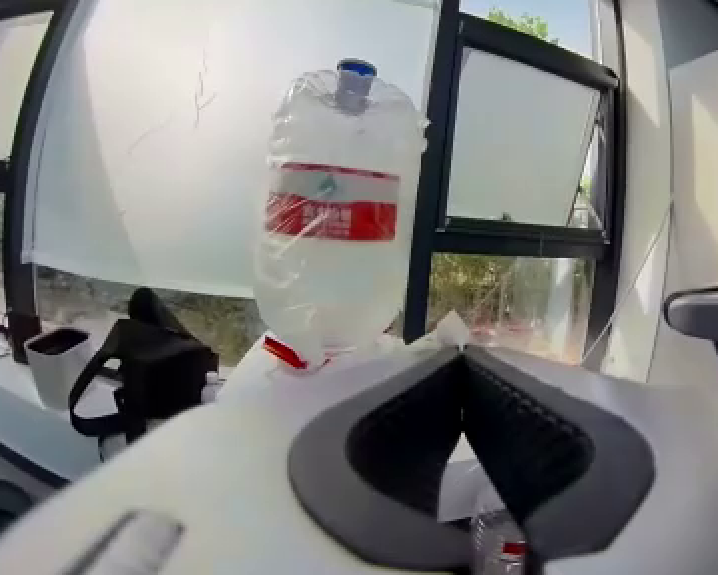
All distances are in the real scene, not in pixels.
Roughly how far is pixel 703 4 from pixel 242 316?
2.939 metres

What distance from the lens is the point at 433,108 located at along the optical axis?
90.1cm

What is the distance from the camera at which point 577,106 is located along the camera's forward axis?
0.965 metres

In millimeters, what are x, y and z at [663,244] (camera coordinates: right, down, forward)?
(1174, -97, 789)

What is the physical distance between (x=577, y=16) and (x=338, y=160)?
1647 mm

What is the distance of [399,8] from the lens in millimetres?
878

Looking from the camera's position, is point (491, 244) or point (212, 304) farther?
point (212, 304)

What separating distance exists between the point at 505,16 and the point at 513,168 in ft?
2.355

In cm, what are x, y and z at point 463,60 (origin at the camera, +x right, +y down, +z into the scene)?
(36.2, -88.7, 91.4)

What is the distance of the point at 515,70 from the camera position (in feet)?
3.016

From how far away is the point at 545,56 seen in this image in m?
0.846

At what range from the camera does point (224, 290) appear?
45.13 inches

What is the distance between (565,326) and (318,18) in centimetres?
176.9

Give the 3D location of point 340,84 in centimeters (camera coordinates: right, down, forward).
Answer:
(-4.4, -28.3, 38.1)

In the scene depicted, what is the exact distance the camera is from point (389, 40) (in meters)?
0.915

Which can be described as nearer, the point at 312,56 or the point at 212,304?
the point at 312,56

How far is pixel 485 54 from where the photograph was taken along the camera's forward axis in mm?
903

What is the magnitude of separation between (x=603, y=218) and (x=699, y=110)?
0.645 meters

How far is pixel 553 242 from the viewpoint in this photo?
1.034 m

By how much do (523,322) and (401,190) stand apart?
3.554 ft
